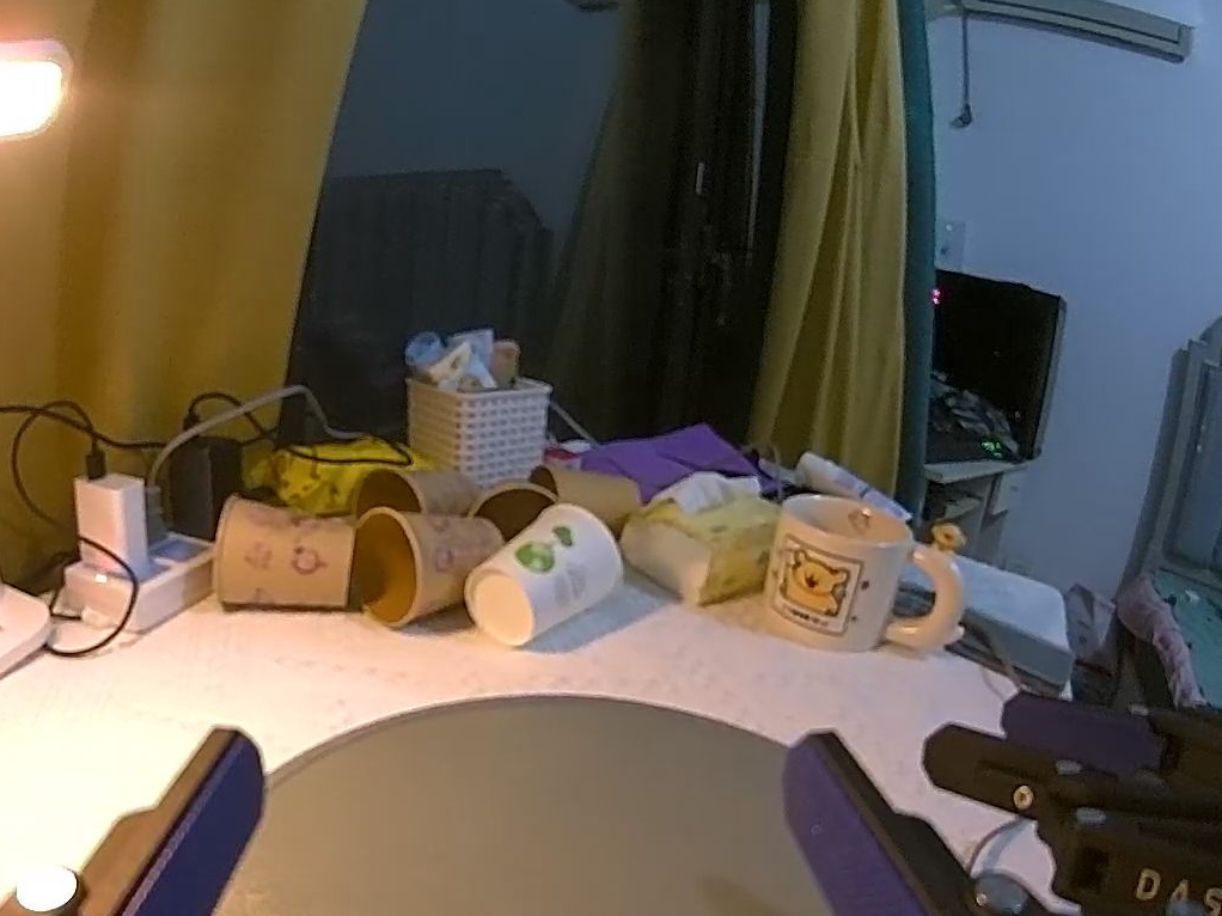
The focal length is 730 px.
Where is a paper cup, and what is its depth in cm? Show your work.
Location: (558, 568)
Opposite edges: (484, 631), (608, 527)
Span in pixels = sqrt((608 - 484)^2 + (631 - 527)^2) = 162 px
Physical span ≈ 10.1 cm
Depth = focal length * physical span / span in pixels = 730 * 10.1 / 162 = 45.5 cm
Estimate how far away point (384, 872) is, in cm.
25.6
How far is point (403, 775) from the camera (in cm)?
31.3
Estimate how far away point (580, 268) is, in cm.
121.0
